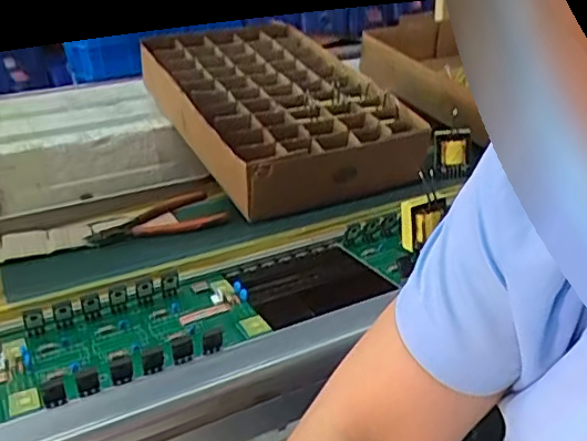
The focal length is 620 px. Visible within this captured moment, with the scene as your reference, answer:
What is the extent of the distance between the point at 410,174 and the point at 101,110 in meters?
0.494

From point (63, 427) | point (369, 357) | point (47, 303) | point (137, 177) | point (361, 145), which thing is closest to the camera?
point (369, 357)

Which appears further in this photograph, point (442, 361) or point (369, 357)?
point (369, 357)

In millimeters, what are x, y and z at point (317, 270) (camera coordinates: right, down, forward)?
(25, 53, 659)

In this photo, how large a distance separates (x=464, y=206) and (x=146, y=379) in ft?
0.847

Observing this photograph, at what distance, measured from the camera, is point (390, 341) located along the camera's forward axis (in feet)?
1.056

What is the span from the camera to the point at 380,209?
0.676m

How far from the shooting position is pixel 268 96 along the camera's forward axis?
0.831 m

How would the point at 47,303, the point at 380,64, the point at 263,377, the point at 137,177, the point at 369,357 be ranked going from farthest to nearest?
1. the point at 380,64
2. the point at 137,177
3. the point at 47,303
4. the point at 263,377
5. the point at 369,357

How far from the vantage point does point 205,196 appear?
799 millimetres

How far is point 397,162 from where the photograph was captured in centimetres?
78.3

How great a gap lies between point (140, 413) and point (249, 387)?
77 millimetres

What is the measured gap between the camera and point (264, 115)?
772mm

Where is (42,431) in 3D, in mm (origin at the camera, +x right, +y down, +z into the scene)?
(-162, 136, 402)

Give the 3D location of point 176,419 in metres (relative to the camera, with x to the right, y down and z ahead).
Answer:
(-0.079, 0.134, 0.420)

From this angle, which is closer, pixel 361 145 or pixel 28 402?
pixel 28 402

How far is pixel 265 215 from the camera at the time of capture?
0.697 m

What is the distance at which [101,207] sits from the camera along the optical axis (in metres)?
0.737

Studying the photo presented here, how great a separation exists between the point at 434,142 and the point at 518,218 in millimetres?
560

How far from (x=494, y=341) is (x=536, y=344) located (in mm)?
18

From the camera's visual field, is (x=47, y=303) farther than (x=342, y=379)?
Yes

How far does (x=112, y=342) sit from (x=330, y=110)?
0.437 meters

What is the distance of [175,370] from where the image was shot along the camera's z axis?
447 millimetres
